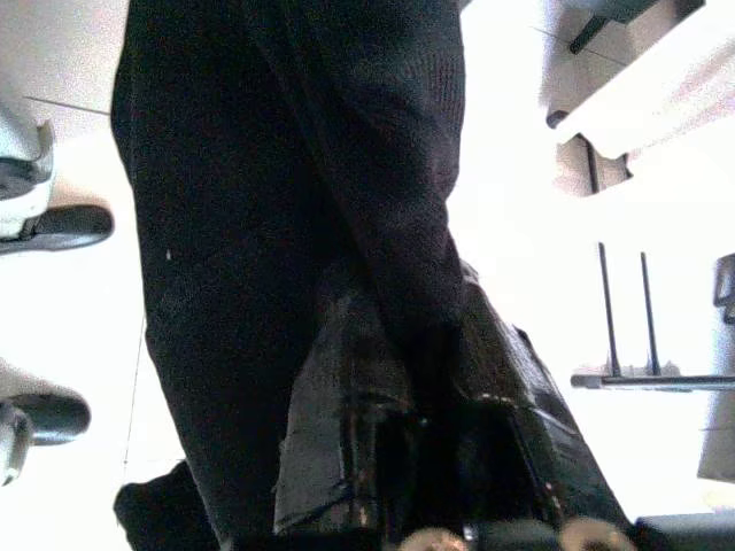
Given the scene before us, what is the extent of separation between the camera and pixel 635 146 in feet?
3.468

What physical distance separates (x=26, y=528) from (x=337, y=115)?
764 millimetres

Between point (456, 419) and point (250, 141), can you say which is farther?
point (250, 141)

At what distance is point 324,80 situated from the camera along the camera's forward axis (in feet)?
0.226

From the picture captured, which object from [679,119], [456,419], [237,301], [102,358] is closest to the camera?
[456,419]

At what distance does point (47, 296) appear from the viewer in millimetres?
638

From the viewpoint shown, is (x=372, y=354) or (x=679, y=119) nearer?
(x=372, y=354)

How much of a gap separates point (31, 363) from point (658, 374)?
3.728 ft

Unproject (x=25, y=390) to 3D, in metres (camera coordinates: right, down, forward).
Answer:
(-0.463, 0.161, 0.608)

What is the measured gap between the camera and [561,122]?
3.385 feet

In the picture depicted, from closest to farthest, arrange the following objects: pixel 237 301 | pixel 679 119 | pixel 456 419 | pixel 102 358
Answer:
pixel 456 419 < pixel 237 301 < pixel 102 358 < pixel 679 119

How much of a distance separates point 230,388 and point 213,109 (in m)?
0.065

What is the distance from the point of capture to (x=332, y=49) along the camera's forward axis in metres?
0.067

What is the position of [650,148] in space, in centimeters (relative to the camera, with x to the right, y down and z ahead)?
(65.2, -28.5, 103.1)

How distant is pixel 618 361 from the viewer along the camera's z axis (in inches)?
37.81

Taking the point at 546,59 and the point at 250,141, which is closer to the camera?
the point at 250,141

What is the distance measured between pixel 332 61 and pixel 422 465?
2.33 inches

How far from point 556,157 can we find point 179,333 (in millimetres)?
1069

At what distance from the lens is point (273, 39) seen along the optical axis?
79 millimetres

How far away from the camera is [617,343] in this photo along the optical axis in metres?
0.972

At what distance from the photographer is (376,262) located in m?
0.068

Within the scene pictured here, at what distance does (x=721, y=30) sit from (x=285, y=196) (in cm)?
98.5

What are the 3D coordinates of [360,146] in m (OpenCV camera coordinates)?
(-0.001, -0.019, 0.068)
